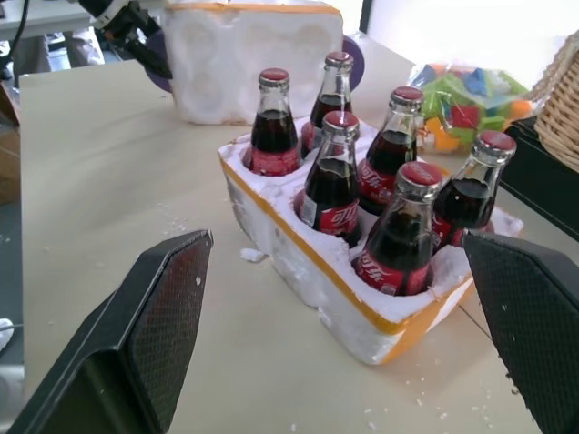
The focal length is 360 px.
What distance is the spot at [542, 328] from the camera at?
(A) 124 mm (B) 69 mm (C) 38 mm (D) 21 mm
B
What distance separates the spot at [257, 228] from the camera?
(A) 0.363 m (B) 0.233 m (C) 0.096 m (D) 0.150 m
A
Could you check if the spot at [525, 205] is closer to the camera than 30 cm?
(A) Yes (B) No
B
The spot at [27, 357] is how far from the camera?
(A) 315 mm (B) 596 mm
A
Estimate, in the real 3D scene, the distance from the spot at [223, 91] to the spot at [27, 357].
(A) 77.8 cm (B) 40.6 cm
B
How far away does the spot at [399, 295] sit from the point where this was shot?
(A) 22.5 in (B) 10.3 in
B
